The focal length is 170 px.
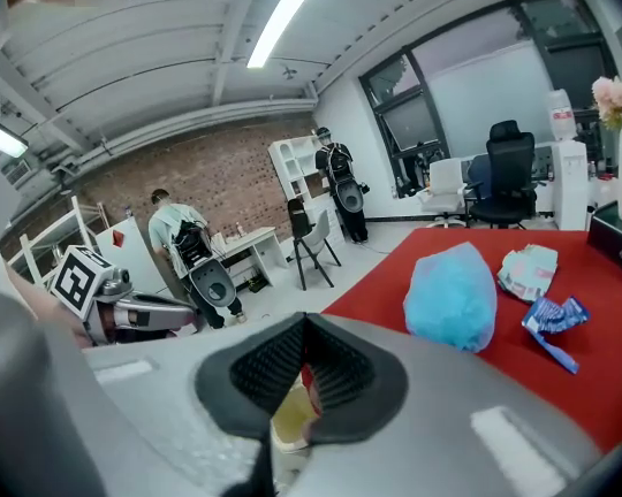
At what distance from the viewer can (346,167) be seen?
7.354ft

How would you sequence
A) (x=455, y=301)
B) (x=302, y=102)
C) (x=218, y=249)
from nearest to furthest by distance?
(x=455, y=301) → (x=218, y=249) → (x=302, y=102)

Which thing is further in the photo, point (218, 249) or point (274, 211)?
point (274, 211)

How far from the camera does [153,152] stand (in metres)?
1.68

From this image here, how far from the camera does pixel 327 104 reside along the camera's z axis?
2.60m

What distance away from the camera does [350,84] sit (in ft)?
6.91

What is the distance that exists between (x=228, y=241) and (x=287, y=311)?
1384 millimetres

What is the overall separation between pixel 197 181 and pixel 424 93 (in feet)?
11.58

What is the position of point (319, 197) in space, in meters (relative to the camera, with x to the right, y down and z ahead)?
(0.165, -0.946, 3.128)

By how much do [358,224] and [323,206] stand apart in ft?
1.96

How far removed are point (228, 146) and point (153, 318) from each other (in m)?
2.87

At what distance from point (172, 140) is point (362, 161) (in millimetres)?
3078

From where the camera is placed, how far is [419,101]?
1.82m

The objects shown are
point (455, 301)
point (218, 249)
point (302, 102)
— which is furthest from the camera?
point (302, 102)

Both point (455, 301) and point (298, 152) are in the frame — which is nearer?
point (455, 301)

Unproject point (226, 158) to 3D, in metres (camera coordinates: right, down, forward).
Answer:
(-1.288, -1.358, 2.262)

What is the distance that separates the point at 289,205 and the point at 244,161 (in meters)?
1.01

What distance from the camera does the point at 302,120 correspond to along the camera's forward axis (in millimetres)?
2881

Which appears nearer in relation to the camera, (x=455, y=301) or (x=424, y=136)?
(x=455, y=301)

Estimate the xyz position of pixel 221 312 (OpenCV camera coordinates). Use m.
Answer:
(-1.083, 0.806, 1.959)

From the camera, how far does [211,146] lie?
210.9cm

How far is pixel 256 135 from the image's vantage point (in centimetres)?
245.2

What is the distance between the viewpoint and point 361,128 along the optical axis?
2461 millimetres
